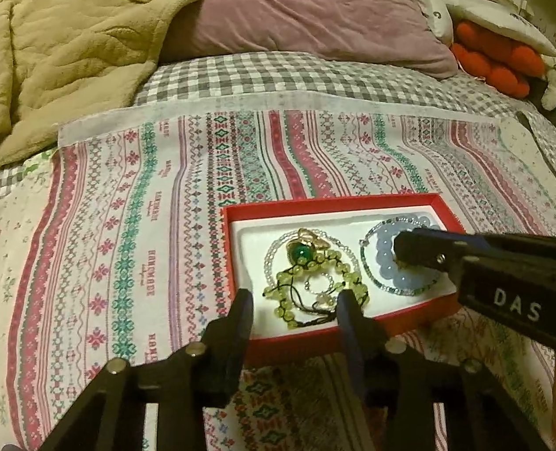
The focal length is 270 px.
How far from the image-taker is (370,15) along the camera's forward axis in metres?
0.506

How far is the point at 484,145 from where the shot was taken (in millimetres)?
383

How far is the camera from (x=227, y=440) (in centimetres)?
12.4

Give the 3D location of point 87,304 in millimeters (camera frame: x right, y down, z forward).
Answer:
(-155, 62, 173)

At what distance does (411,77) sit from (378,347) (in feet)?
1.946

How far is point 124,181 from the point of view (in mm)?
275

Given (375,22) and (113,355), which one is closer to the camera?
(113,355)

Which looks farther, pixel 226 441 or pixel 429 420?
pixel 226 441

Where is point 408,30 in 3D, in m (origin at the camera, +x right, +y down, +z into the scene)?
(0.347, -0.539, 0.536)

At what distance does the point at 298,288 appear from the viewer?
16.3cm

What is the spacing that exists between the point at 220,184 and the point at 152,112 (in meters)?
0.149

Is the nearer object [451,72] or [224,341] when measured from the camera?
[224,341]

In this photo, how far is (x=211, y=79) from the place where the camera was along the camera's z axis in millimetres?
353

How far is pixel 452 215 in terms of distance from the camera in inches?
7.54

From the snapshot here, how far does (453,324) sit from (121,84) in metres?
0.508

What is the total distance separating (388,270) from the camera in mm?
173

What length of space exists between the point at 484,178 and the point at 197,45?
57.6 centimetres

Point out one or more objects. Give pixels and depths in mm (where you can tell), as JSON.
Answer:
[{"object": "green-stone ring", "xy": [303, 252]}, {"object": "green bead bracelet", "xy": [318, 283]}, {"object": "tan blanket", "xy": [49, 50]}, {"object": "red box", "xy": [331, 206], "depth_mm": 193}]
